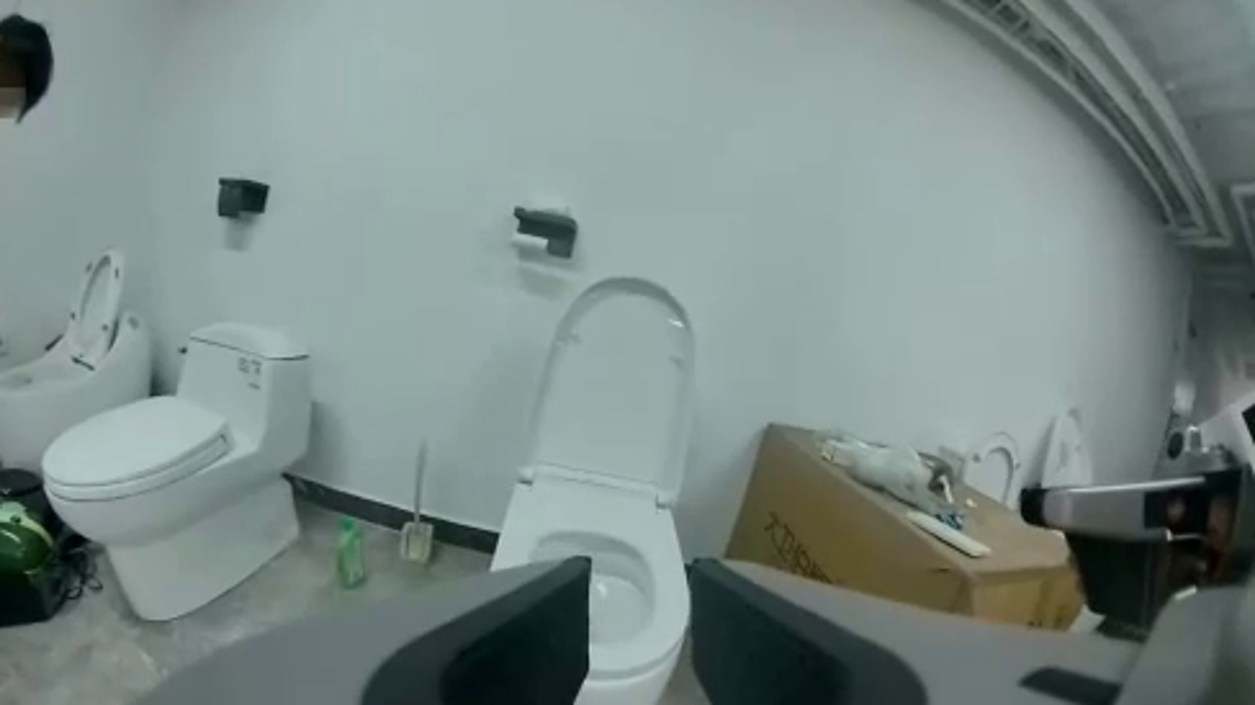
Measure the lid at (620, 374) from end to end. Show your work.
Actual span ≈ 49.9 cm
Endpoints: (602, 478), (638, 278)
Apparent span = √((638 - 602)² + (478 - 278)²) = 203 px
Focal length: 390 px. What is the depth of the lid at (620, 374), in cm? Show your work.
Distance = focal length × actual span / apparent span = 390 × 49.9 / 203 = 95.9 cm
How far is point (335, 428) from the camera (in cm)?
111.3
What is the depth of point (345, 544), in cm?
83.1
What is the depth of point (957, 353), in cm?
123.7
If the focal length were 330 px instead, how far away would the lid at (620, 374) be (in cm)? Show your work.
Distance = focal length × actual span / apparent span = 330 × 49.9 / 203 = 81.1 cm
